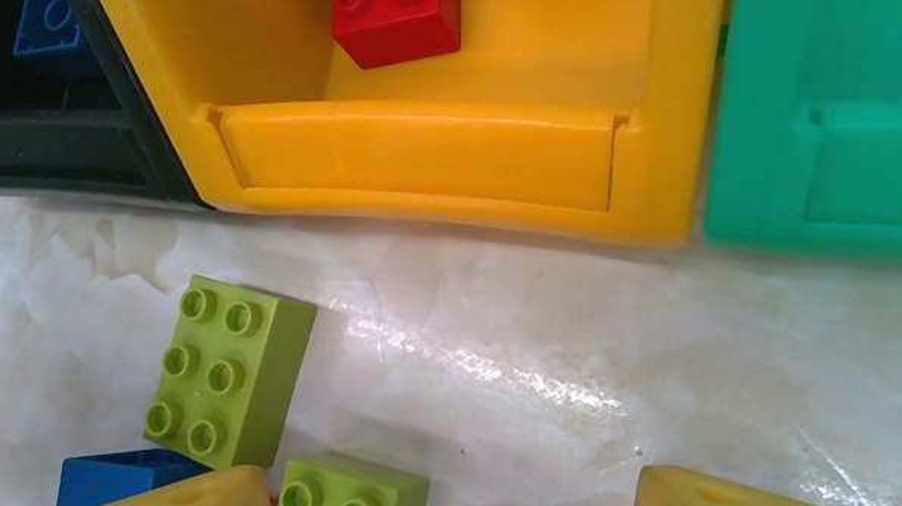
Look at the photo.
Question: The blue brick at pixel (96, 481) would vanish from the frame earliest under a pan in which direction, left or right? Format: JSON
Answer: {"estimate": "right"}

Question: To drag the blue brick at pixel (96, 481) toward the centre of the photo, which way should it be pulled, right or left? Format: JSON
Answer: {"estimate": "right"}

